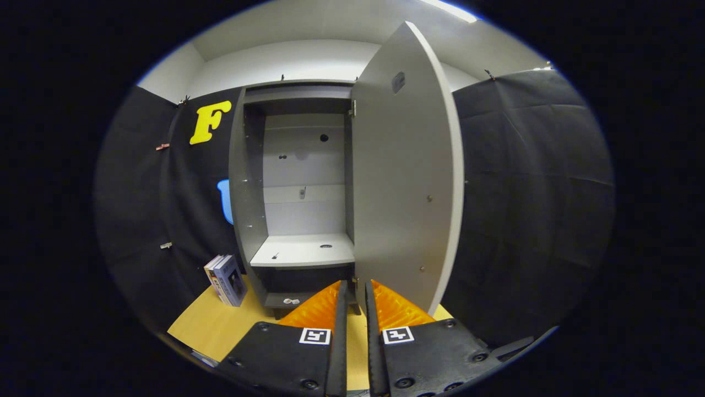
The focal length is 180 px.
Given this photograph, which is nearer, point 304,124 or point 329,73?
point 304,124

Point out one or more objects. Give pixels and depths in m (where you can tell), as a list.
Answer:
- shoe cabinet (297,182): 0.693 m
- black cloth wall (529,193)
- single shelf (305,251): 0.553 m
- wooden tabletop (211,325)

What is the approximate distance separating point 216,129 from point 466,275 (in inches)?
70.31

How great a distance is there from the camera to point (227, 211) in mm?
745

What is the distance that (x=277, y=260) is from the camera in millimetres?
467

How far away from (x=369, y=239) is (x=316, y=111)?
0.600m

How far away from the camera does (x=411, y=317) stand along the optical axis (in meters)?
0.077

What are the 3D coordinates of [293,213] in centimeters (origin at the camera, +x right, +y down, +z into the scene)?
(-25.9, 3.4, 70.8)

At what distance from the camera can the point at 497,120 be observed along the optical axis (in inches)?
25.63

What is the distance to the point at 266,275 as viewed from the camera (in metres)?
0.560

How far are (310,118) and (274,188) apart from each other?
0.368 metres

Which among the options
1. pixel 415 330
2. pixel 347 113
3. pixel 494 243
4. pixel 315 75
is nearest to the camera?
pixel 415 330

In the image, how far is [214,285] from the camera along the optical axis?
47.6 centimetres

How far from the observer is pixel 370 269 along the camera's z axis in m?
0.370

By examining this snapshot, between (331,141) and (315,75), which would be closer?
(331,141)

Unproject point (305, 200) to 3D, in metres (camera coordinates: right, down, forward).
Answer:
(-0.208, -0.023, 0.712)

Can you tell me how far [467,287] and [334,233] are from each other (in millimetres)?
920

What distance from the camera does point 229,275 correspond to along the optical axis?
53.4cm
